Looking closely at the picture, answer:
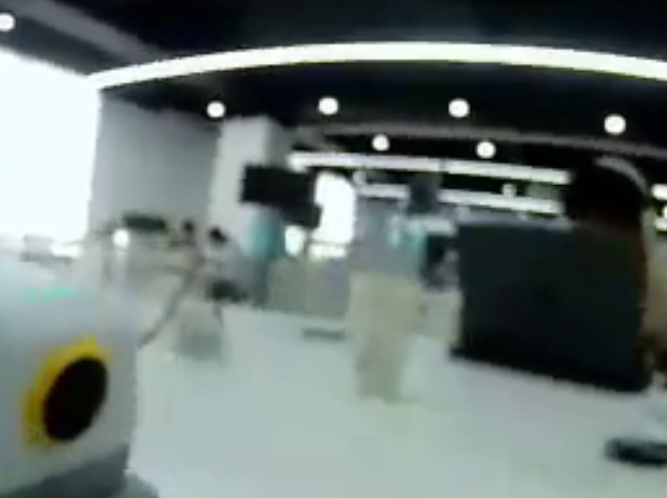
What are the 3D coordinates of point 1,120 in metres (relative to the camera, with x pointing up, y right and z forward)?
(1.265, -3.027, 4.296)

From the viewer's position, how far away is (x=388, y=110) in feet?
19.026

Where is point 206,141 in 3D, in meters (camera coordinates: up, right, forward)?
(1.404, -1.628, 6.877)

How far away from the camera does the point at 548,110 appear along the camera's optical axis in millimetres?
5275

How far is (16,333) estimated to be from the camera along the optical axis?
0.104m

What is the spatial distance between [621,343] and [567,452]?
0.368m

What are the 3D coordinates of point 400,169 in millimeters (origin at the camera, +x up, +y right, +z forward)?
(813, 675, 5549)

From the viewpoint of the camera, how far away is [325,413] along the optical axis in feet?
1.599

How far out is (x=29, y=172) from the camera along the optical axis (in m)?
4.609

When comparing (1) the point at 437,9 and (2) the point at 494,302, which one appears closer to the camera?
(2) the point at 494,302

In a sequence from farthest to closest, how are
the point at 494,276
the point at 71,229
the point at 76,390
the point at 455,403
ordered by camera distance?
1. the point at 71,229
2. the point at 494,276
3. the point at 455,403
4. the point at 76,390

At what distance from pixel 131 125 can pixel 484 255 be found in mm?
5653

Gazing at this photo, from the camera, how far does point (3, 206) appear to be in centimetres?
434.0

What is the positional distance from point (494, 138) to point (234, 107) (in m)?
3.040

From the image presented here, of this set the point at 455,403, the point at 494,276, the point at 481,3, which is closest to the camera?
the point at 455,403

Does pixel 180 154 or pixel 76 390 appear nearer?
pixel 76 390

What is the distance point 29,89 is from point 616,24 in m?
5.054

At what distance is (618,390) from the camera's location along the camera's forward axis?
71.8cm

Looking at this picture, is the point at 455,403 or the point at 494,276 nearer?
the point at 455,403

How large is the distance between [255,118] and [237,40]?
4.883 ft

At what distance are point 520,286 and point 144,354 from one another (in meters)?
0.554

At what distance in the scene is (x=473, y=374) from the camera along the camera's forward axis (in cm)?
74.0

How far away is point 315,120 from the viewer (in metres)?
6.072
